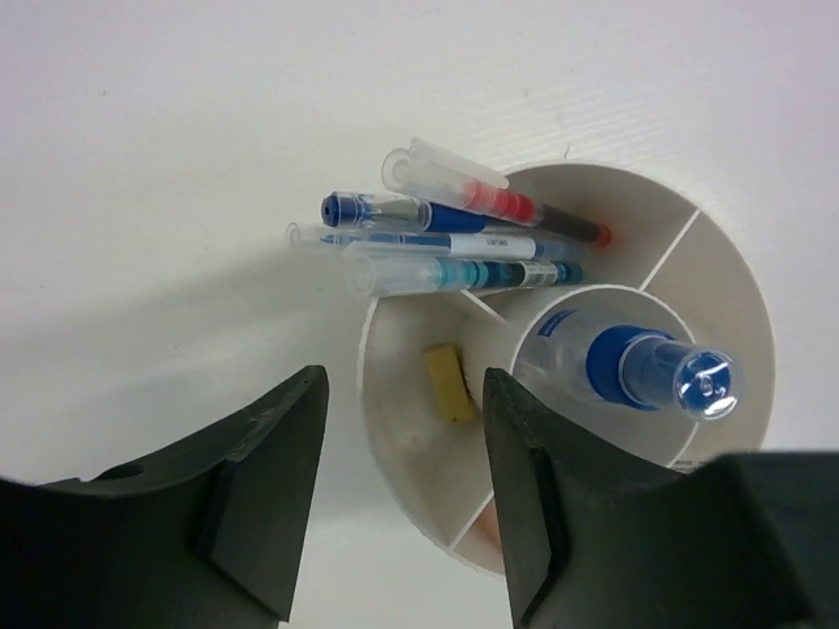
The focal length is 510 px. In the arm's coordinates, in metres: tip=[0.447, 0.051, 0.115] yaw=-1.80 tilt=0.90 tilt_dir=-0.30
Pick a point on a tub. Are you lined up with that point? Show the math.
Tub: at (734, 262)
Going straight down, the gripper lands at: (394, 356)
Gap right in the image ≈ 0.114 m
Gap up in the image ≈ 0.036 m
Image right, in the arm's axes = (cos(yaw), sin(yaw)) = (cos(-1.80), sin(-1.80)) = (-0.227, -0.974)
Image up, in the arm's axes = (-sin(yaw), cos(yaw)) = (0.974, -0.227)
Move = gap right · image right + gap up · image up = 0.114 · (-0.227, -0.974) + 0.036 · (0.974, -0.227) = (0.009, -0.119) m
Target = tip + move = (0.447, 0.051) + (0.009, -0.119) = (0.456, -0.068) m
Distance to move = √(0.009² + (-0.119)²) = 0.119 m
Lined up (within 0.02 m)? 0.119 ≥ 0.02, so no
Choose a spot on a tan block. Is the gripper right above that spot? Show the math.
Tan block: at (448, 383)
Going straight down, the gripper lands at: (394, 356)
Gap right in the image ≈ 0.021 m
Gap up in the image ≈ -0.008 m
Image right, in the arm's axes = (cos(yaw), sin(yaw)) = (cos(-1.80), sin(-1.80)) = (-0.227, -0.974)
Image up, in the arm's axes = (-sin(yaw), cos(yaw)) = (0.974, -0.227)
Move = gap right · image right + gap up · image up = 0.021 · (-0.227, -0.974) + (-0.008) · (0.974, -0.227) = (-0.013, -0.019) m
Target = tip + move = (0.447, 0.051) + (-0.013, -0.019) = (0.434, 0.032) m
Distance to move = √((-0.013)² + (-0.019)²) = 0.023 m
Lined up (within 0.02 m)? 0.023 ≥ 0.02, so no
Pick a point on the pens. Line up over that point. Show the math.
Pens: at (446, 249)
Going straight down, the gripper lands at: (394, 356)
Gap right in the image ≈ 0.014 m
Gap up in the image ≈ 0.037 m
Image right, in the arm's axes = (cos(yaw), sin(yaw)) = (cos(-1.80), sin(-1.80)) = (-0.227, -0.974)
Image up, in the arm's axes = (-sin(yaw), cos(yaw)) = (0.974, -0.227)
Move = gap right · image right + gap up · image up = 0.014 · (-0.227, -0.974) + 0.037 · (0.974, -0.227) = (0.033, -0.022) m
Target = tip + move = (0.447, 0.051) + (0.033, -0.022) = (0.480, 0.029) m
Distance to move = √(0.033² + (-0.022)²) = 0.040 m
Already lined up (within 0.02 m)? 0.040 ≥ 0.02, so no
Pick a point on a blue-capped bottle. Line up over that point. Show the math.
Blue-capped bottle: at (643, 367)
Going straight down, the gripper lands at: (394, 356)
Gap right in the image ≈ 0.058 m
Gap up in the image ≈ 0.004 m
Image right, in the arm's axes = (cos(yaw), sin(yaw)) = (cos(-1.80), sin(-1.80)) = (-0.227, -0.974)
Image up, in the arm's axes = (-sin(yaw), cos(yaw)) = (0.974, -0.227)
Move = gap right · image right + gap up · image up = 0.058 · (-0.227, -0.974) + 0.004 · (0.974, -0.227) = (-0.009, -0.057) m
Target = tip + move = (0.447, 0.051) + (-0.009, -0.057) = (0.438, -0.006) m
Distance to move = √((-0.009)² + (-0.057)²) = 0.058 m
Already lined up (within 0.02 m)? 0.058 ≥ 0.02, so no
